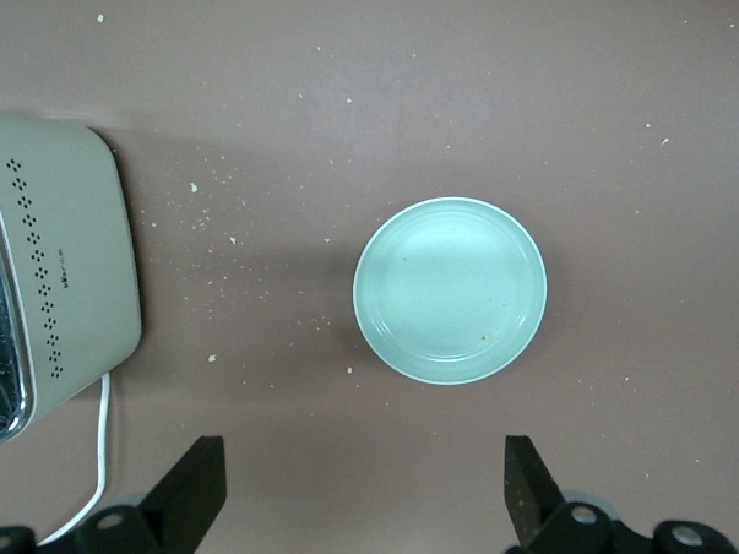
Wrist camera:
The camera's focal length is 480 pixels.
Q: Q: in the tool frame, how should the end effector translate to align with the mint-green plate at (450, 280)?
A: 6.7 cm right, 1.8 cm up
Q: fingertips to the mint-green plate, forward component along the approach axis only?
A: 34.1 cm
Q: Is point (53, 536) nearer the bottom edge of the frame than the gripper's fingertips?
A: yes
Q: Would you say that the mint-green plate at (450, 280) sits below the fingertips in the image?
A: no
